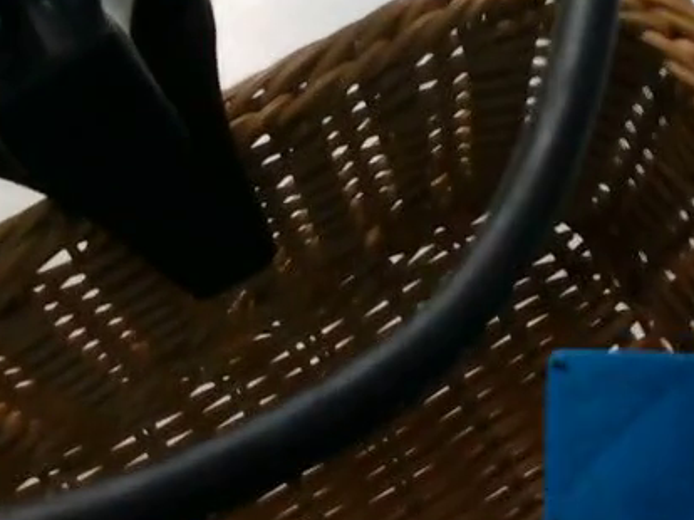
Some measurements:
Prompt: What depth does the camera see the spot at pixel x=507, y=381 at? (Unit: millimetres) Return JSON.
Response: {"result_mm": 307}

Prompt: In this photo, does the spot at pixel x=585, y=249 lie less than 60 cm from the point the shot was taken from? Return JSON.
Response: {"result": true}

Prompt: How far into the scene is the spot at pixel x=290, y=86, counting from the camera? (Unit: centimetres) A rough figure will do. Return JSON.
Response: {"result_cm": 24}

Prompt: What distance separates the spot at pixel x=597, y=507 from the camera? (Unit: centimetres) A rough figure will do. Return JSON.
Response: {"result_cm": 11}

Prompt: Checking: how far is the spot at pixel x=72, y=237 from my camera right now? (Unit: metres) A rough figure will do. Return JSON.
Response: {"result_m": 0.25}

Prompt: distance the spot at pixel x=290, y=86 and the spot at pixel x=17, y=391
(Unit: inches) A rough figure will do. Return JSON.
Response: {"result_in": 4}

